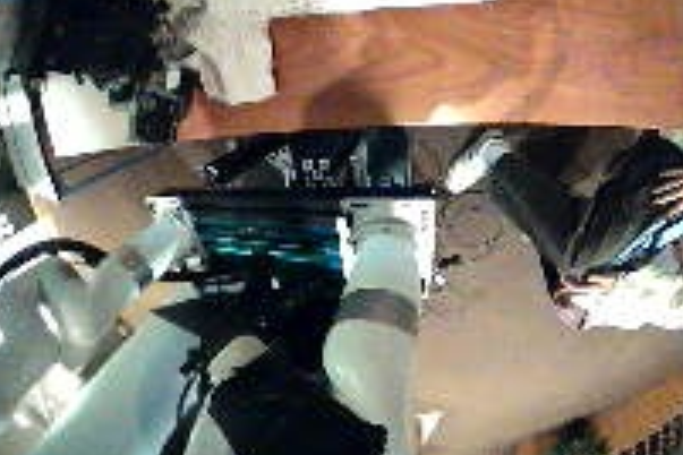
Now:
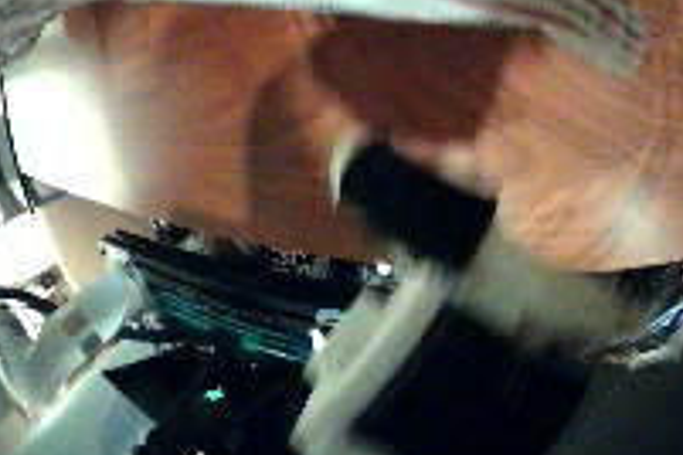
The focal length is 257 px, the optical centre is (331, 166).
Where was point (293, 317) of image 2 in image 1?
[323, 214]
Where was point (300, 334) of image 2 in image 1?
[327, 233]
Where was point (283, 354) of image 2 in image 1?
[312, 258]
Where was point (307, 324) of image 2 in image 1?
[333, 219]
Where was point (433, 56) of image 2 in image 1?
[392, 19]
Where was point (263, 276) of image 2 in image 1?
[297, 191]
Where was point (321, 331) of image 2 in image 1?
[345, 218]
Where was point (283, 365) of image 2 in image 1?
[313, 273]
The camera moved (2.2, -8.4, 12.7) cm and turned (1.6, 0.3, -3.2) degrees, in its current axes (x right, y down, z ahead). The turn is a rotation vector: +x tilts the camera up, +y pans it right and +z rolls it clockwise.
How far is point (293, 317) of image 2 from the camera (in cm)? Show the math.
Match in image 1: (323, 214)
Lens distortion: too large to triangulate
Depth ≈ 26.4 cm
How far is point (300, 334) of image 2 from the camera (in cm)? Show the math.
Match in image 1: (327, 233)
Lens distortion: too large to triangulate
Depth ≈ 26.9 cm
